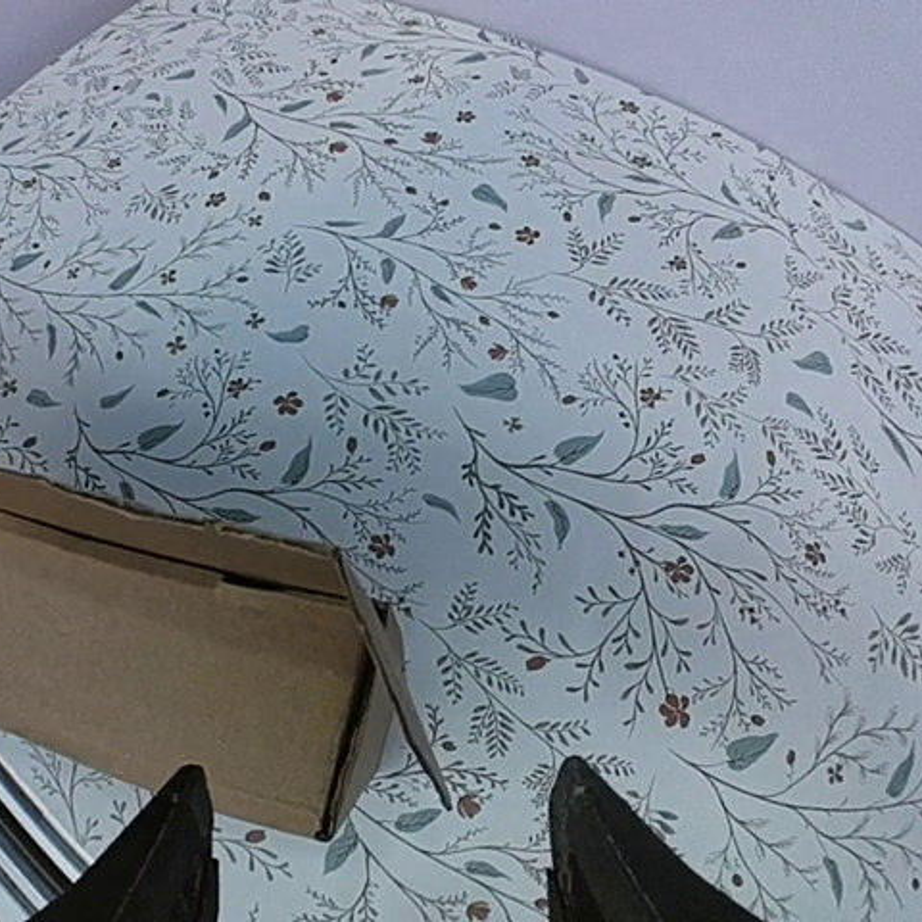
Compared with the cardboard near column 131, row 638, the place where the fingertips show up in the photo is lower.
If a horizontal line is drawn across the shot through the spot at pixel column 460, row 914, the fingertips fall above it.
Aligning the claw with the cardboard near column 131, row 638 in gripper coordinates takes 2.5 inches left and 0.8 inches down.
